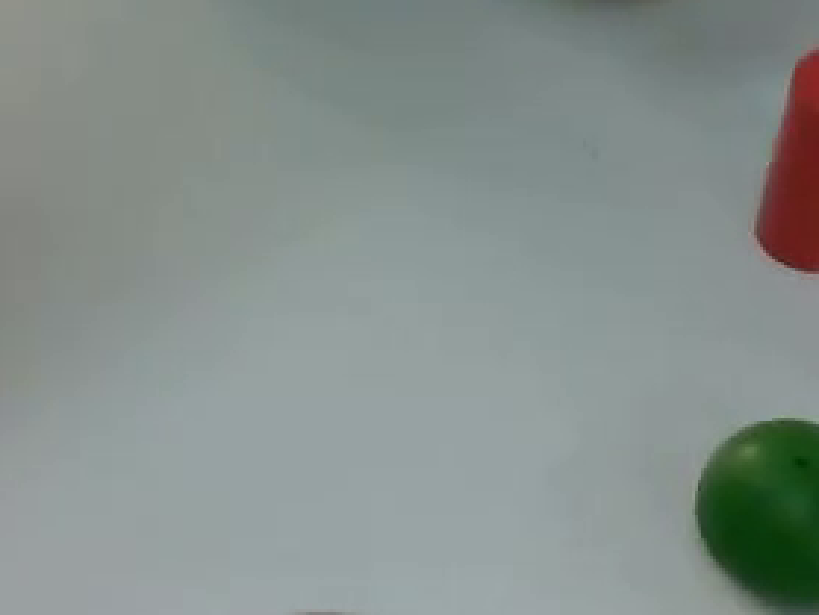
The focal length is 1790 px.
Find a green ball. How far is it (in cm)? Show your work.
Position in the image: (791, 495)
Edges: (793, 422), (793, 604)
Size in pixels = 604 - 422 = 182 px
Physical size: about 4.2 cm
Distance from the camera = focal length * physical size / size in pixels = 1790 * 4.2 / 182 = 41.3 cm
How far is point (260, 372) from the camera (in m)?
0.48
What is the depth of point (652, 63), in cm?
56.0
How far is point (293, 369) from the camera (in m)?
0.48
